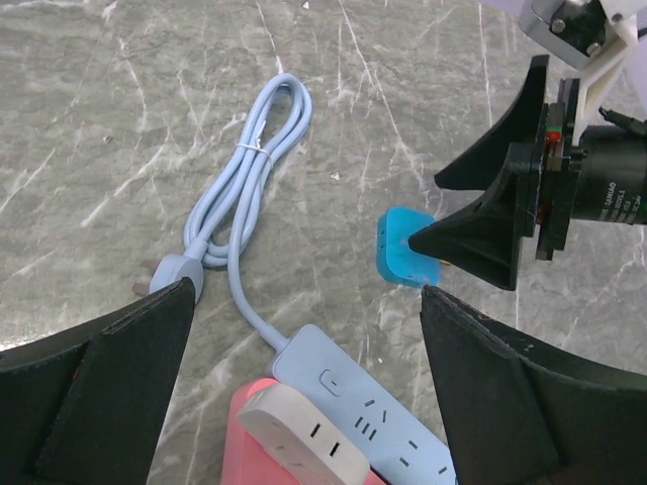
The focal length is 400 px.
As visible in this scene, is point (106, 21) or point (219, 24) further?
point (219, 24)

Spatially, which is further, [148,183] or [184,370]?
[148,183]

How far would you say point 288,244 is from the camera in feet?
1.008

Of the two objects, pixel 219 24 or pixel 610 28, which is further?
pixel 219 24

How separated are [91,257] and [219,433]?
138 mm

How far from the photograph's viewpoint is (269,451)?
21.1cm

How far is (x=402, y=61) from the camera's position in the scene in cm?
43.6

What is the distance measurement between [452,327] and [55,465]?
9.8 cm

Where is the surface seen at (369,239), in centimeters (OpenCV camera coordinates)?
(4.0, -0.4, 33.9)

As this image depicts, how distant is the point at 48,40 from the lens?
0.284 m

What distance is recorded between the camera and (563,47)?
0.186m

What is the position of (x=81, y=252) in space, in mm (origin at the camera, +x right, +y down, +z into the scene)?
(-152, 4, 248)

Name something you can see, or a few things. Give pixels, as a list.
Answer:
- coiled cable (253,162)

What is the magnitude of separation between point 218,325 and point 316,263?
8.9 centimetres

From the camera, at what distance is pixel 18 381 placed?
0.214 ft

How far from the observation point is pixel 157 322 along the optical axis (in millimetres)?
117

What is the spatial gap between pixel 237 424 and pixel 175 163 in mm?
187

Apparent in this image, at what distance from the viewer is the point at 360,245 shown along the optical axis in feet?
1.094
